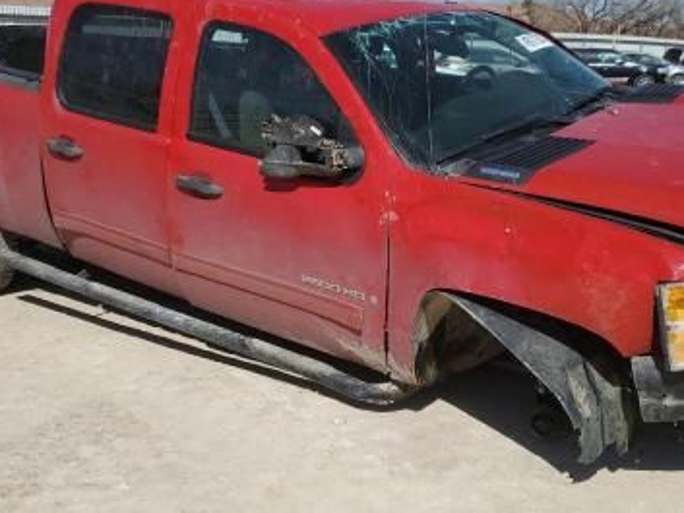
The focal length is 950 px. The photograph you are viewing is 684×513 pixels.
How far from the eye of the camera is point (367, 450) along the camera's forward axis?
3877 millimetres

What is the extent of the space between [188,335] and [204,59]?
4.48 feet

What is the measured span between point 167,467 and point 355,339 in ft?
2.90

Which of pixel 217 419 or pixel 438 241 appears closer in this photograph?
pixel 438 241

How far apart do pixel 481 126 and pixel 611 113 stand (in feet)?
2.12

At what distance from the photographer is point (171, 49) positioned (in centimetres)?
435

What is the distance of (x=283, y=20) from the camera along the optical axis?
3.96m

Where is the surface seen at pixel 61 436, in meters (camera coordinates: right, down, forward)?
(-1.17, 0.75, 4.11)

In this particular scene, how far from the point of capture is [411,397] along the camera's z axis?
435 centimetres

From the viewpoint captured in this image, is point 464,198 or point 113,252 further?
point 113,252

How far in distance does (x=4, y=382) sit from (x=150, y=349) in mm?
723

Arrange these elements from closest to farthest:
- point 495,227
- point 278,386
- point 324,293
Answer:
point 495,227
point 324,293
point 278,386

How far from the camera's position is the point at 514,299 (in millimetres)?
3219

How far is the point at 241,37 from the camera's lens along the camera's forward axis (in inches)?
162

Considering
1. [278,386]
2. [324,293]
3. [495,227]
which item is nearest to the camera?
[495,227]

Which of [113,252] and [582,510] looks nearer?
[582,510]

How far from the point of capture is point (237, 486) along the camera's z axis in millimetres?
3637

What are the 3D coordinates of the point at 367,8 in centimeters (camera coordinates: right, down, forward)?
(11, -112, 426)

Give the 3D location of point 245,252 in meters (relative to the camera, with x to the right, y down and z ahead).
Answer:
(-0.41, -0.02, 4.08)

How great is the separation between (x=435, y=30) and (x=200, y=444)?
2079 millimetres

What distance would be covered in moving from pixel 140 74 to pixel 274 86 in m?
0.86

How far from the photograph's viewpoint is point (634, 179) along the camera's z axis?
312cm

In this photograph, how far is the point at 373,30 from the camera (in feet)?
13.3
